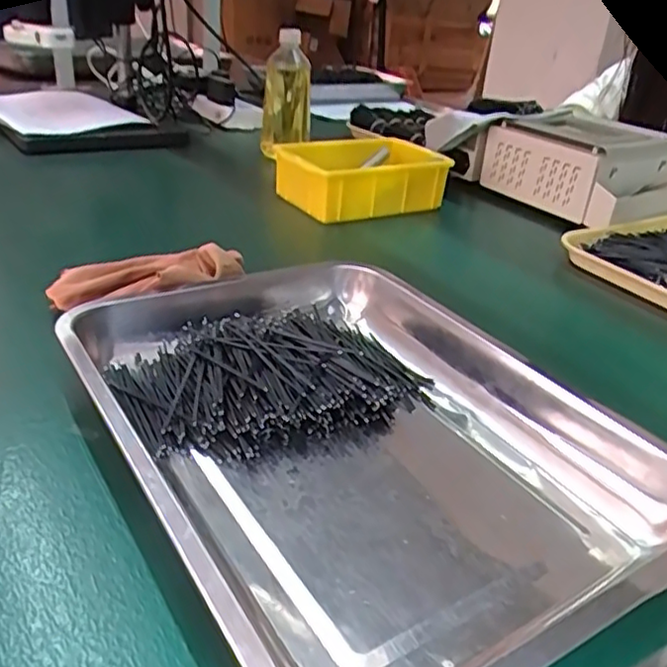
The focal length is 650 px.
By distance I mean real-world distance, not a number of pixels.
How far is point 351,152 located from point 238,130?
1.328 feet

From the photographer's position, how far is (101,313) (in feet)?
1.474

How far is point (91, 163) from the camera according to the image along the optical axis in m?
0.877

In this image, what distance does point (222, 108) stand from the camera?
1105mm

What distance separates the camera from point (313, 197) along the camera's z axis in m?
0.772

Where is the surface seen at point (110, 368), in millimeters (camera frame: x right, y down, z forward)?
(-150, 24, 441)

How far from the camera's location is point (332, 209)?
0.761 metres

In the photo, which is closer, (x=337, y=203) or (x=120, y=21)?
(x=337, y=203)

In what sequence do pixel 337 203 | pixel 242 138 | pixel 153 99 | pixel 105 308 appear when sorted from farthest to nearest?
pixel 242 138 → pixel 153 99 → pixel 337 203 → pixel 105 308

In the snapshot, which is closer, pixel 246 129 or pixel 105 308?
pixel 105 308

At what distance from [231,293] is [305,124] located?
0.591 m

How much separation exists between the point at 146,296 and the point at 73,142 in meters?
0.492

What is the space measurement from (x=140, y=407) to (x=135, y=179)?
62.9 cm

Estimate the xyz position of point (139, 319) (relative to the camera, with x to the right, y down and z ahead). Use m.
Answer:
(-0.139, -0.010, 0.470)

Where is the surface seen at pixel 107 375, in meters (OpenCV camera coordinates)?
(-0.152, 0.028, 0.440)

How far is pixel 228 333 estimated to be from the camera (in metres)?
0.466

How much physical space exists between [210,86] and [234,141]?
0.316ft

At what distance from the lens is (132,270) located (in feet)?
1.694

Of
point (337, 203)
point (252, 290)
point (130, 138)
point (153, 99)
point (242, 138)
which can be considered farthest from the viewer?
point (242, 138)

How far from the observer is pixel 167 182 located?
1016 mm

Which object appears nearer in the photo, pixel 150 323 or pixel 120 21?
pixel 150 323

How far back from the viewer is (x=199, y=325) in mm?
457

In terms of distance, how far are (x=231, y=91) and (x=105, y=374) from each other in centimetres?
81.1
